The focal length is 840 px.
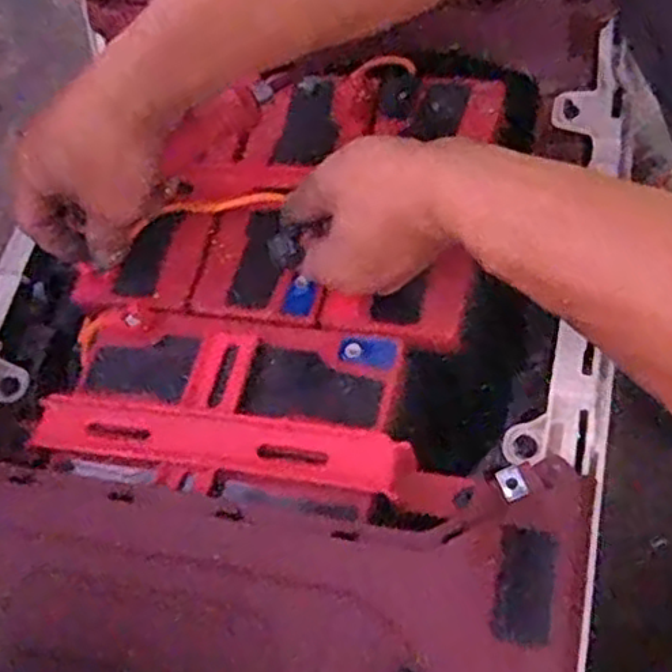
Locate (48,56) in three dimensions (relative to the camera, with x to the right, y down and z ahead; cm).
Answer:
(-29.3, -28.4, 89.5)

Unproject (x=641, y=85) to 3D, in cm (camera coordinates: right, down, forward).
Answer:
(18.2, -14.9, 51.0)

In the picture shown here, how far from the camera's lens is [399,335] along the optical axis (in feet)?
1.482

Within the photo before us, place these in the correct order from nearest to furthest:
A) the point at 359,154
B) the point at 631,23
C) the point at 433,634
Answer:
1. the point at 433,634
2. the point at 359,154
3. the point at 631,23

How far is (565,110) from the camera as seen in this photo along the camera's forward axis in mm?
520

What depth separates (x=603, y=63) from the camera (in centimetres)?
51.4

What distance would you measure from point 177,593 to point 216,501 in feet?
0.157

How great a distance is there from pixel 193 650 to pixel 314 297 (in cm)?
19.6

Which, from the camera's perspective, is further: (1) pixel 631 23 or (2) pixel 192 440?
(1) pixel 631 23

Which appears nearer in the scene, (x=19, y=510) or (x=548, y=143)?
(x=19, y=510)

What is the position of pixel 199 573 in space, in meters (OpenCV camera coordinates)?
(-0.063, 0.109, 0.384)

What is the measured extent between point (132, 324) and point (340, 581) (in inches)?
7.81

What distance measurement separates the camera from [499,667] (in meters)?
0.344

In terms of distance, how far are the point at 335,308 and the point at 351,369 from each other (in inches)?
1.45

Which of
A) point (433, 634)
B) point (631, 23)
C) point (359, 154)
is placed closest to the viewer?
point (433, 634)

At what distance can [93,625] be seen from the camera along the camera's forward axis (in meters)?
0.380

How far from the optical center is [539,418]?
433mm

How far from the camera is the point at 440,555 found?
369 mm

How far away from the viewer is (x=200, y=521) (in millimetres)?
399

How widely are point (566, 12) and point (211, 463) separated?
13.27 inches

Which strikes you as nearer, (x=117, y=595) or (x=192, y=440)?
(x=117, y=595)

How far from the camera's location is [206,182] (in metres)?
0.518

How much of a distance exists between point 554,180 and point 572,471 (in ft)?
0.447
